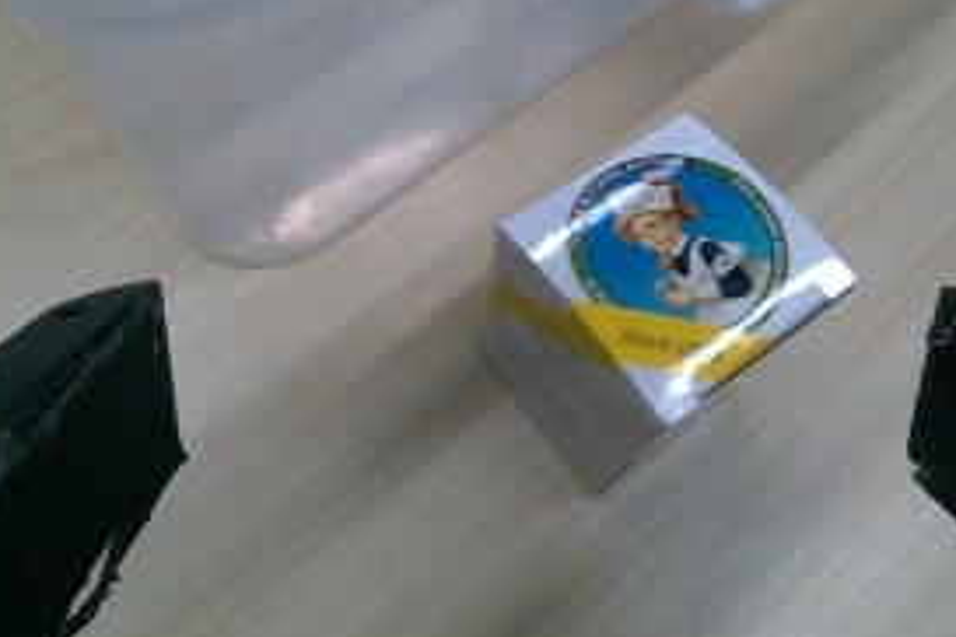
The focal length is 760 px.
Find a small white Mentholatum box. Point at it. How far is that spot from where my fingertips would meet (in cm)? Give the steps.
Where the fingertips would meet: at (537, 320), depth ~ 11.4 cm
Small white Mentholatum box: at (667, 267), depth ~ 12.8 cm
Forward = object depth - fingertip depth = 12.8 - 11.4 = 1.4 cm
Right of the fingertips ~ 2.3 cm
Down from the fingertips ~ -0.8 cm
Straight-line distance = sqrt(forward**2 + right**2 + down**2) = sqrt(1.4**2 + 2.3**2 + (-0.8)**2) = 2.8 cm
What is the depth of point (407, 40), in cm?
17.2
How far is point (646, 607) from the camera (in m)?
0.164
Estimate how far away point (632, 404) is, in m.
0.124
